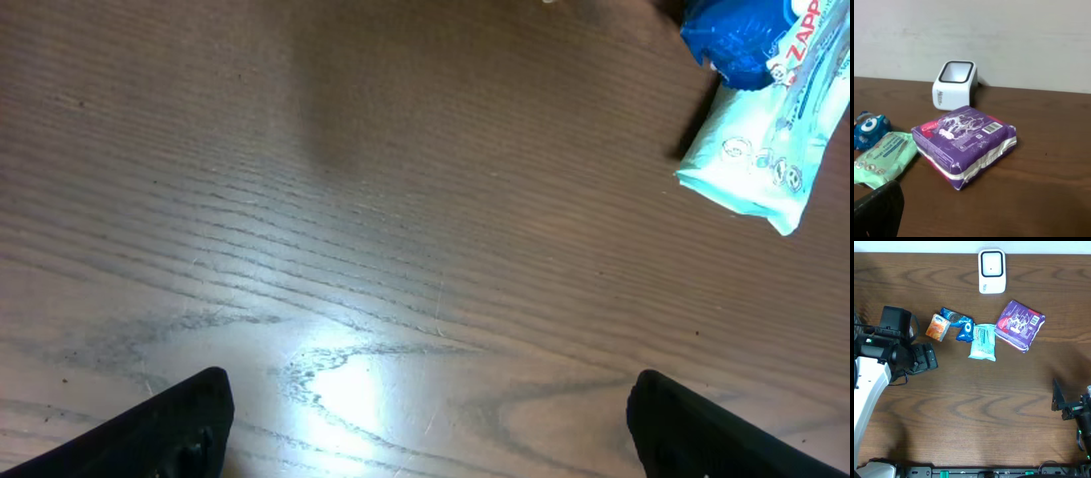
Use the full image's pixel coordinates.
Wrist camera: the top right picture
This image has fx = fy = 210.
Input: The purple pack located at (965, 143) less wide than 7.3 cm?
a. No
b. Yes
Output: a.
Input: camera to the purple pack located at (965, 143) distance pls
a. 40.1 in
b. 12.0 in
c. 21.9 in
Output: b.
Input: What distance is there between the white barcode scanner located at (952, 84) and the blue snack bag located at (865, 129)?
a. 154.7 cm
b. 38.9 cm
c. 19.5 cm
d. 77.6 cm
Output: c.
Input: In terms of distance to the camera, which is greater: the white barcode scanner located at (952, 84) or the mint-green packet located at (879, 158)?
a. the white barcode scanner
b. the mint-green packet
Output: a.
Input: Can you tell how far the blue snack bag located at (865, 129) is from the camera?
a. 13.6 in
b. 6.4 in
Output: a.
